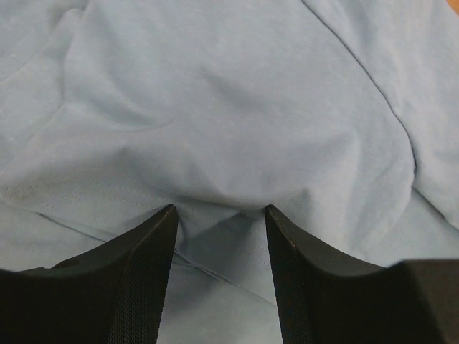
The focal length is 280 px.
Quick check: fingertips to the cloth at (224, 110), along the approach axis, how far? I need it in inches. Leave out the unit.
1.7

